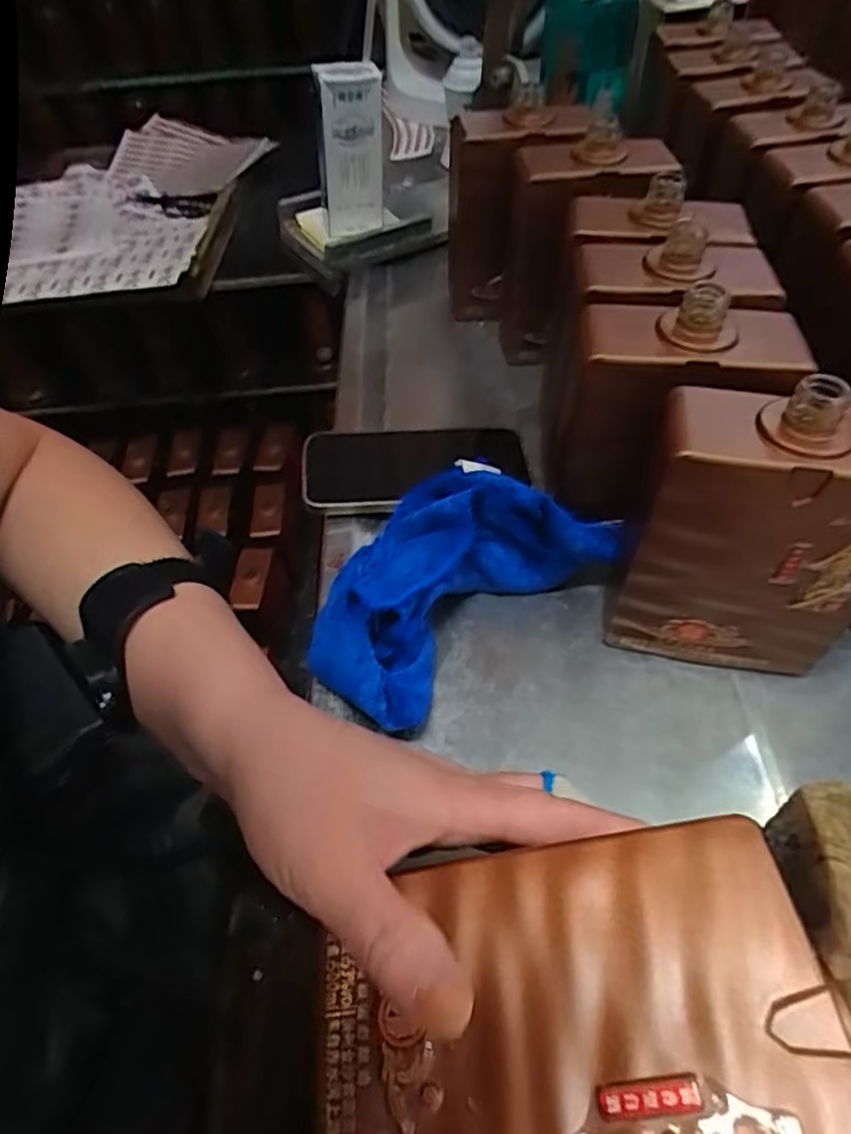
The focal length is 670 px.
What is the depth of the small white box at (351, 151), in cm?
58.2
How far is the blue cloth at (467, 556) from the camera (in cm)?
38.8
